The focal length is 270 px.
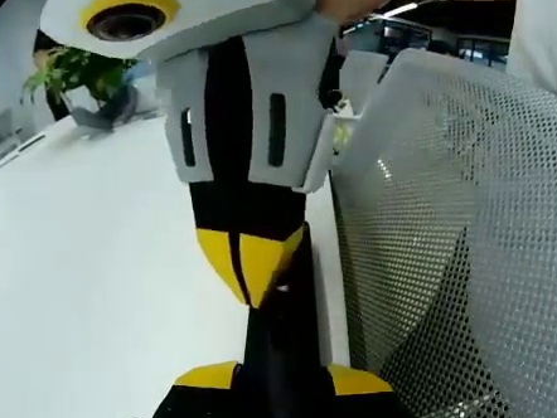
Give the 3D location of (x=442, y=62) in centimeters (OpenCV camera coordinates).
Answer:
(14.2, -13.5, 17.7)

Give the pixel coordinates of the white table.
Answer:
(58, 286)

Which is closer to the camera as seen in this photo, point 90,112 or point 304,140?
point 304,140

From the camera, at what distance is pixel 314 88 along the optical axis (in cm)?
7.7

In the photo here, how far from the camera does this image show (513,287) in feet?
0.331

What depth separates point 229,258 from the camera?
0.376ft

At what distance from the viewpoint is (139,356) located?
12.0cm

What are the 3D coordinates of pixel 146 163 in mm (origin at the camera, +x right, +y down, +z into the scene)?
(-180, -66, 330)

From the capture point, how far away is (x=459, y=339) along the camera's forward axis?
4.68 inches

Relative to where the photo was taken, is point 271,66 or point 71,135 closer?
point 271,66

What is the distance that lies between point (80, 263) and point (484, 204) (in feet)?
1.016

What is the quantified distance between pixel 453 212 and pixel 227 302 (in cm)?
16.3

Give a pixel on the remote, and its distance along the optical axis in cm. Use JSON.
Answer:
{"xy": [279, 335], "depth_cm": 11.2}

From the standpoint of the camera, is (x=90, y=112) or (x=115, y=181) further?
(x=90, y=112)

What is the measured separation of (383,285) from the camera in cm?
18.5

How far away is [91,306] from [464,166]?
0.283 metres

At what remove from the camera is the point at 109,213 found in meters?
0.238

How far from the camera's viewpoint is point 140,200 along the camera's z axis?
0.253m

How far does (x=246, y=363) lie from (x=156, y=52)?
134mm
